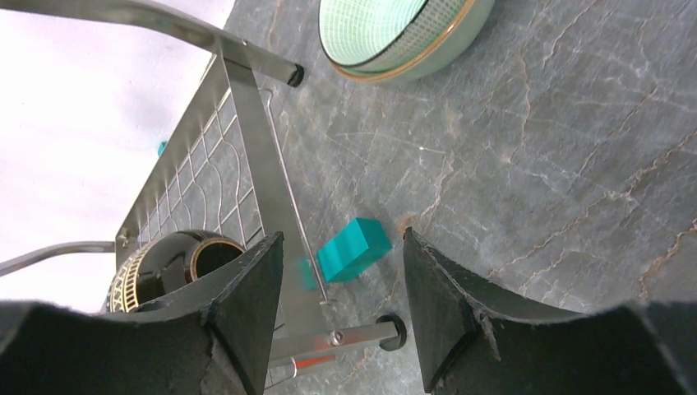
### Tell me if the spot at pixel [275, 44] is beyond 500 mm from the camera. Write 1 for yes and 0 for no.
0

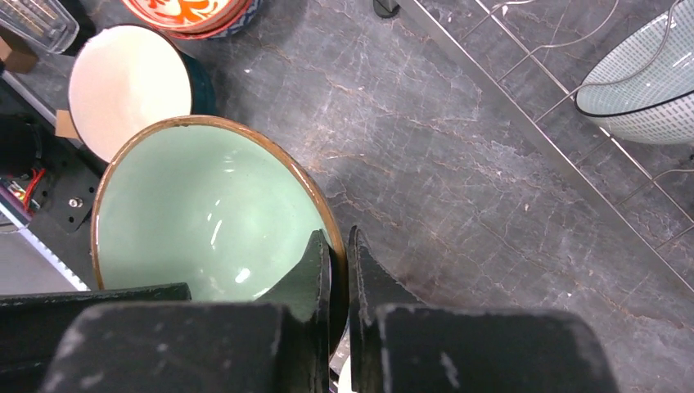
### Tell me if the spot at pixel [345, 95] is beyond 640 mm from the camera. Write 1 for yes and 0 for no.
0

